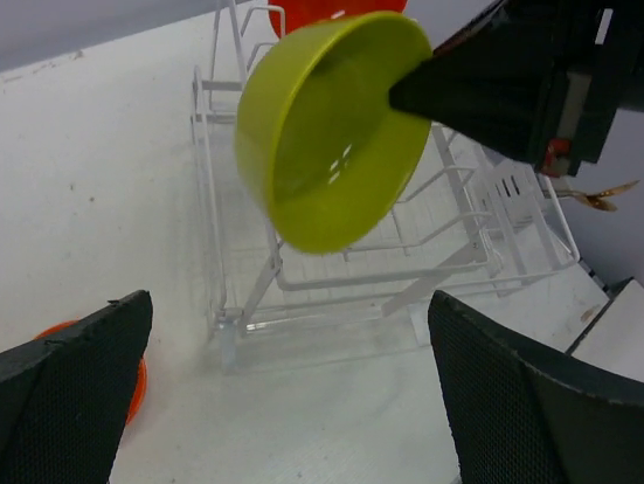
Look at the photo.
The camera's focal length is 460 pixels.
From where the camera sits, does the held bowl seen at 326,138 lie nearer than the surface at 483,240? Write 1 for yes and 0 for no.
1
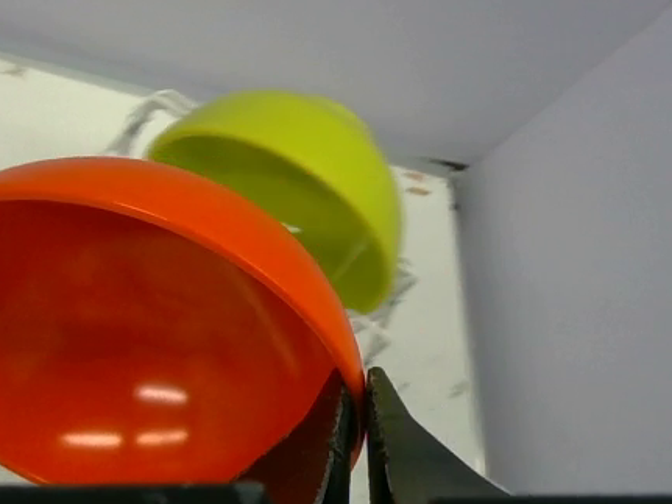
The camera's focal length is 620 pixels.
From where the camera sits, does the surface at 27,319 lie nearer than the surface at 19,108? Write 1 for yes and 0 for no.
1
